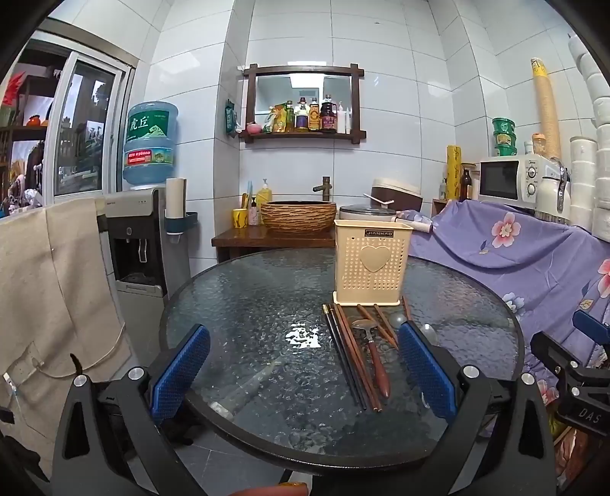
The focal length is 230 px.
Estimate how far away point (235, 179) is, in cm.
132.9
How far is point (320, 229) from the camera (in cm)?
111.2
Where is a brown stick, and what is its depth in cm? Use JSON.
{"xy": [344, 322], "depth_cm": 37.2}
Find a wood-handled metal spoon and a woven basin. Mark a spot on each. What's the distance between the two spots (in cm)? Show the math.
Wood-handled metal spoon: at (365, 324), depth ≈ 35.1 cm
Woven basin: at (280, 216), depth ≈ 104.8 cm
Offset in the image plane ≈ 35.4 cm
Depth offset = 104.8 − 35.1 = 69.7 cm
Distance = √(offset in the image plane² + depth offset²) = √(35.4² + 69.7²) = 78.2 cm
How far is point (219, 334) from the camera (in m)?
0.344
